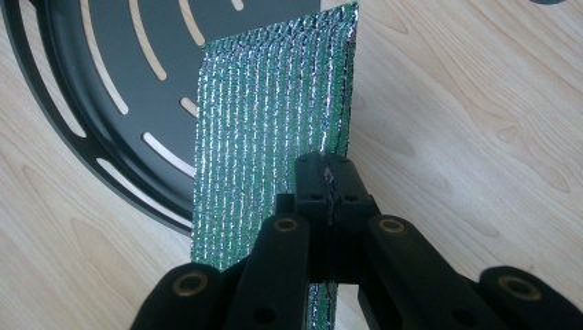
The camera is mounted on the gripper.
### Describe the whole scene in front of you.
My black gripper reaches up from the bottom of the view over a pale wood-grain surface. Its fingers are at a shiny green and silver striped piece of material. Behind that, at the upper left, is part of a dark, rounded item with slots cut through it.

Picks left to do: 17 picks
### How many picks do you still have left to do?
I have 17 picks left to do.

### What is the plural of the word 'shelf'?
Shelves

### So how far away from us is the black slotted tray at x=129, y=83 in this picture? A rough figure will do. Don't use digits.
Twenty-four centimetres.

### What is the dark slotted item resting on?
The dark slotted item is resting on a light wood-grain surface.

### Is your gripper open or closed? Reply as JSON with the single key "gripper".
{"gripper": "closed"}

